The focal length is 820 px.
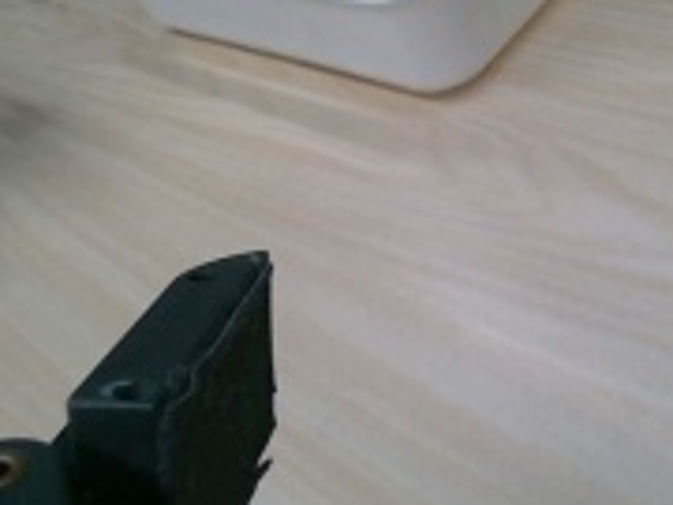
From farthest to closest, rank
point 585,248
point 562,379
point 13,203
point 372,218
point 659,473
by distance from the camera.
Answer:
point 13,203 > point 372,218 > point 585,248 > point 562,379 > point 659,473

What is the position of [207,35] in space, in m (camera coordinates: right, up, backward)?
(-0.061, 0.105, -0.400)

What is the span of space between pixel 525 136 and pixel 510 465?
4.79 inches

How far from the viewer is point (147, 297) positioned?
300 mm

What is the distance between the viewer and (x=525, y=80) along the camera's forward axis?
29.4 cm

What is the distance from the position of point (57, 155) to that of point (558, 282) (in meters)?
0.26

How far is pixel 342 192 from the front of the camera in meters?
0.29

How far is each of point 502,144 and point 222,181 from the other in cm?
11.5

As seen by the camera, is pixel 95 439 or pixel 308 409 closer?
pixel 95 439

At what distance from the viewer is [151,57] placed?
424 mm

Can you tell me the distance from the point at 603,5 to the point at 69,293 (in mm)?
233

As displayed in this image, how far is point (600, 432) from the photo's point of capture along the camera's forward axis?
19.6cm

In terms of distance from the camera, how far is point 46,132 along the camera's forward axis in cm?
41.8

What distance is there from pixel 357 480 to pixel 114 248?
0.519 feet

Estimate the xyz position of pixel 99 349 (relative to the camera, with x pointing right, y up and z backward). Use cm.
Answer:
(-8.1, -3.4, -29.4)

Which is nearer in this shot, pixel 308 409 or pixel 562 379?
pixel 562 379

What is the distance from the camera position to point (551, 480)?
0.635 feet

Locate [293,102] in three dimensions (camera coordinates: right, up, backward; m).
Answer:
(-0.017, 0.063, -0.345)

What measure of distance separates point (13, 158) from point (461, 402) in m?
0.28

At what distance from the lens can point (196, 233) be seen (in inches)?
12.38

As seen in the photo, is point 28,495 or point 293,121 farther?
point 293,121

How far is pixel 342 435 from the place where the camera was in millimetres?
228

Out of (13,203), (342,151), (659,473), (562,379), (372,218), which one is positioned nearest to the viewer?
(659,473)
